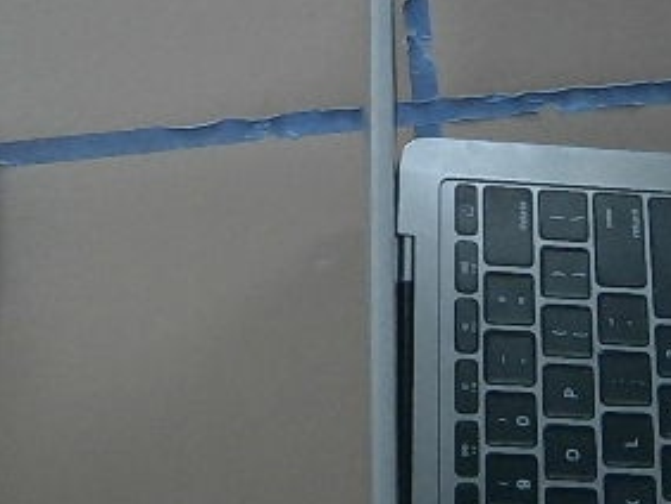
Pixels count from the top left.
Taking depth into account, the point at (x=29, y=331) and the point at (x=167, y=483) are 7.6 centimetres apart.
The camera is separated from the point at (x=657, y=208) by 37.1 centimetres.
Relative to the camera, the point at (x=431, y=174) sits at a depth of 36.7 centimetres.
